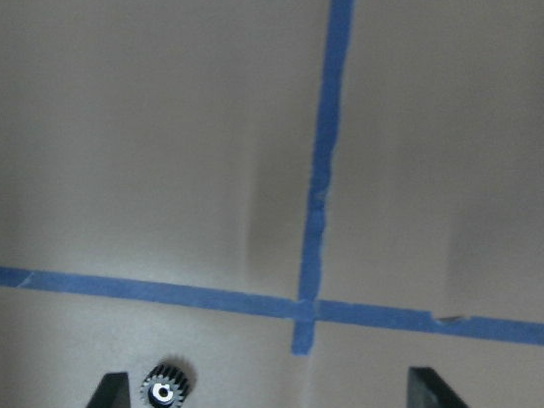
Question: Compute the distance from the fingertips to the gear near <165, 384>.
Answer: 7.9 cm

